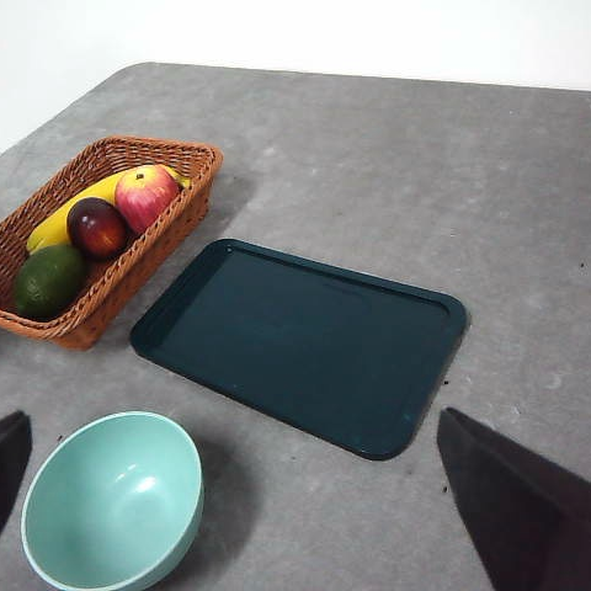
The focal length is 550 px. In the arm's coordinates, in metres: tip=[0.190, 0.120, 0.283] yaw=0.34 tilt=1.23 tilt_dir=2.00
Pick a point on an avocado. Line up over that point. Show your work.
Avocado: pixel (48, 281)
Where the gripper would land: below the picture
Error right in the picture ≈ -0.233 m
Error up in the picture ≈ 0.336 m
Picture right, in the arm's axes = (cos(yaw), sin(yaw)) = (cos(0.34), sin(0.34)) = (0.943, 0.333)
Picture up, in the arm's axes = (-sin(yaw), cos(yaw)) = (-0.333, 0.943)
Move = error right × picture right + error up × picture up = -0.233 × (0.943, 0.333) + 0.336 × (-0.333, 0.943) = (-0.332, 0.239) m
Target = tip + move = (0.190, 0.120) + (-0.332, 0.239) = (-0.142, 0.359) m
Length of the move = √((-0.332)² + 0.239²) = 0.409 m
Lined up before the move (within 0.02 m)? 0.409 ≥ 0.02, so no
